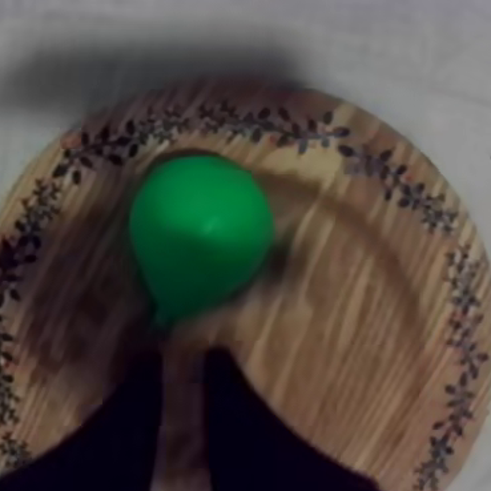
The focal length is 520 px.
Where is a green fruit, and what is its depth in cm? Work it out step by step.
Location: (201, 221)
Endpoints: (178, 158), (225, 298)
Size in the image = sqrt((225 - 178)^2 + (298 - 158)^2) = 148 px
True size: about 6.6 cm
Depth = focal length * true size / size in the image = 520 * 6.6 / 148 = 23.2 cm
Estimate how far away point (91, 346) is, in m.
0.276
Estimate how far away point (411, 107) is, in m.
0.261
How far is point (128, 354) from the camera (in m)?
0.277
